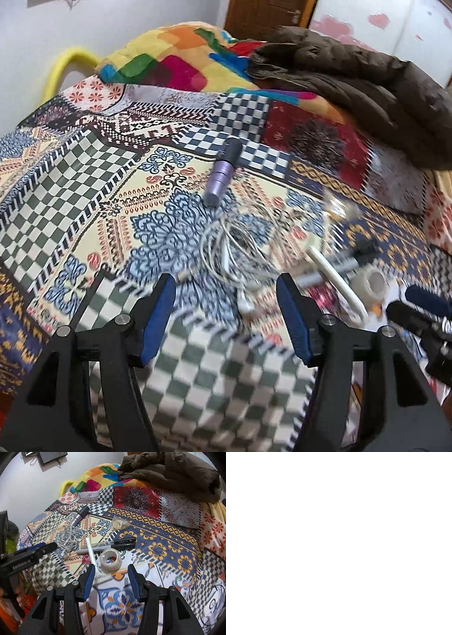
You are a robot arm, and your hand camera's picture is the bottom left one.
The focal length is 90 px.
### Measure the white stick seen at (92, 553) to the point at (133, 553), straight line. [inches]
It comes to 3in.

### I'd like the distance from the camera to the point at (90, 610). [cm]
It's about 12cm away.

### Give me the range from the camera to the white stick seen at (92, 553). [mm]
Around 167mm.

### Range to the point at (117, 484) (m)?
Approximately 0.31m.

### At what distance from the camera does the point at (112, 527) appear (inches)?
Approximately 9in.

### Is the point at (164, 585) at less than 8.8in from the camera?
Yes.

